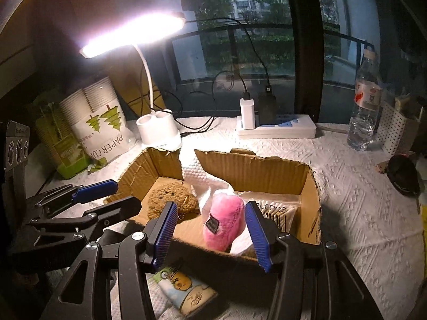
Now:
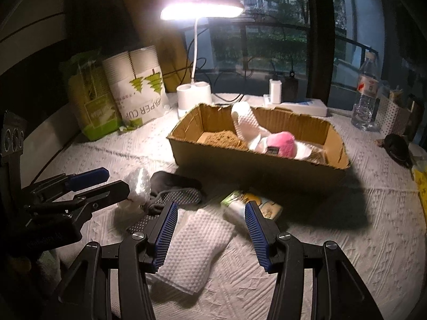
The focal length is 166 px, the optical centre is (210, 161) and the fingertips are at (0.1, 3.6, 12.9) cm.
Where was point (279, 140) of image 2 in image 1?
[221, 211]
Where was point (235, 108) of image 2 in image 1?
[181, 155]
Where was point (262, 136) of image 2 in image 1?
[214, 189]
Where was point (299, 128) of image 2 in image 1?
[265, 176]
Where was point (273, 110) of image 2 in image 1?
[229, 154]
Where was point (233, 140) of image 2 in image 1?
[179, 197]
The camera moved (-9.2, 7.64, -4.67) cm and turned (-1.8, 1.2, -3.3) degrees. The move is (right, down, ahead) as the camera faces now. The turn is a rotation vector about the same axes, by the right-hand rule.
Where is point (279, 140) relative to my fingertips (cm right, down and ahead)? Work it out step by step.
Same point in image 1: (221, 211)
Lens distortion: small
Corrected for the turn = (221, 211) rotated by (1.8, -1.2, 3.3) degrees = (215, 206)
Shift in y = 206 - 140 = 66 px
Pixels from centre = 206 - 161 = 45 px
Depth = (focal length * move down - pixels from centre * move ahead) / shift = (166 * 7.64 - 45 * (-4.67)) / 66 = (1268.24 - (-210.15)) / 66 = 1478.39 / 66 = 22.4 cm
Right of the camera ~ 10.0 cm
Down from the camera ~ -2.9 cm
Offset = (right, down, depth) - fingertips = (10.0, -2.9, 22.4) - (0.1, 3.6, 12.9) = (9.9, -6.5, 9.5) cm
Between the fingers? no
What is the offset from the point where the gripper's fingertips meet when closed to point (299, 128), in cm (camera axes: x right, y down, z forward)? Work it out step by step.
Same point in image 1: (265, 176)
Lens distortion: too large to triangulate
Estimated depth ~ 26.8 cm
Right of the camera ~ 16.2 cm
Down from the camera ~ -6.0 cm
Offset = (right, down, depth) - fingertips = (16.2, -6.0, 26.8) - (0.1, 3.6, 12.9) = (16.1, -9.6, 13.9) cm
Between the fingers? no
